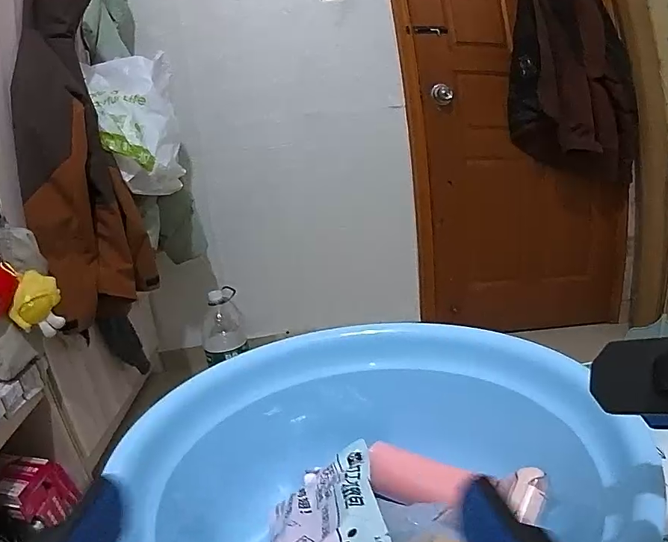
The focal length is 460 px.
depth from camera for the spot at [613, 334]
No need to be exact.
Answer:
5 feet.
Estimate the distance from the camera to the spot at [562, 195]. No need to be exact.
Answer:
5 feet.
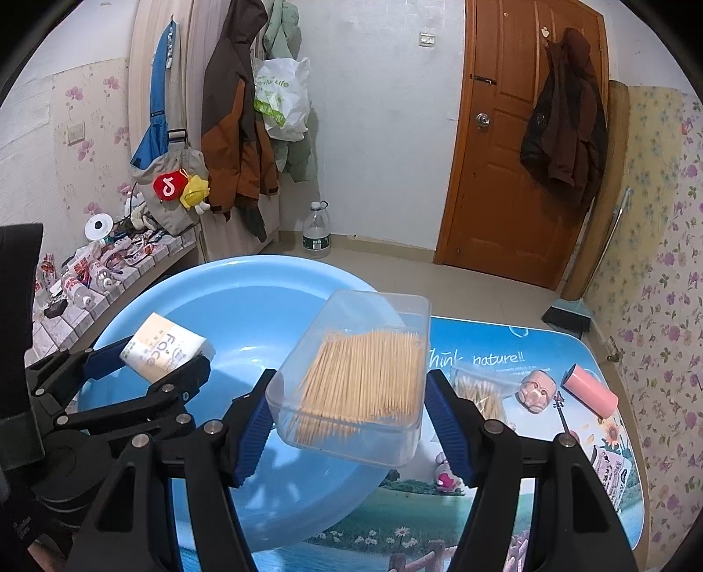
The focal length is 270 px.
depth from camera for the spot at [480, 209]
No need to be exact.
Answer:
4 feet.
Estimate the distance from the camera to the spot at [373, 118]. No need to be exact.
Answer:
4 feet.
